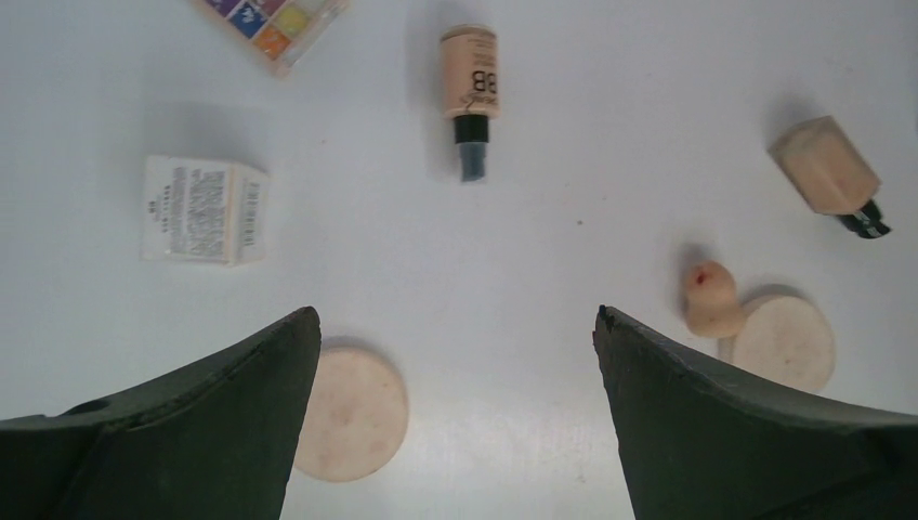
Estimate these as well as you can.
(1) camera frame is x right, y up, z backward. where is the beige sponge, in cm?
Solution: (17.2, -2.7, -31.9)
(2) How is the colourful palette positioned relative to the camera? Give its x, y, z in cm, where the axes are x right, y up, z backward.
Solution: (-11.8, 15.1, -29.5)
(3) Using the camera axes x right, y up, z backward, what are the x, y, z coordinates of the peach BB bottle in cm?
Solution: (0.4, 10.5, -28.2)
